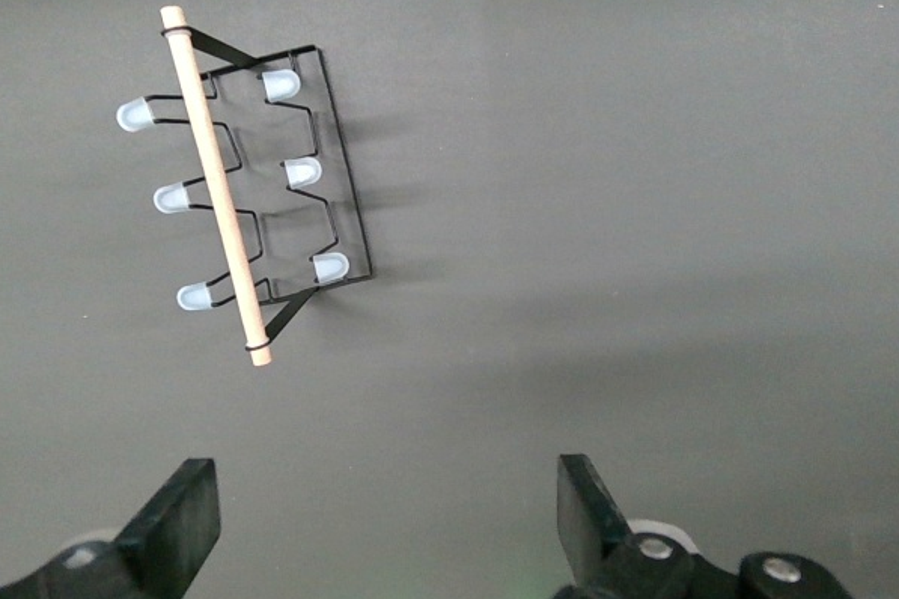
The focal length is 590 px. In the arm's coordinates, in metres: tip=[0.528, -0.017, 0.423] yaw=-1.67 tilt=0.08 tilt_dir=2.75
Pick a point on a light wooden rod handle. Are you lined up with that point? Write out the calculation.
Light wooden rod handle: at (175, 26)
Where the gripper would land: (426, 266)
Offset right in the picture ~ -0.153 m
Offset up in the picture ~ 0.188 m
Picture right, in the arm's axes = (cos(yaw), sin(yaw)) = (cos(-1.67), sin(-1.67)) = (-0.099, -0.995)
Picture up, in the arm's axes = (-sin(yaw), cos(yaw)) = (0.995, -0.099)
Move = offset right * picture right + offset up * picture up = -0.153 * (-0.099, -0.995) + 0.188 * (0.995, -0.099) = (0.202, 0.134) m
New position = tip + move = (0.528, -0.017) + (0.202, 0.134) = (0.730, 0.117) m
Distance to move = sqrt(0.202**2 + 0.134**2) = 0.242 m
Lined up (within 0.02 m)? 0.242 >= 0.02, so no
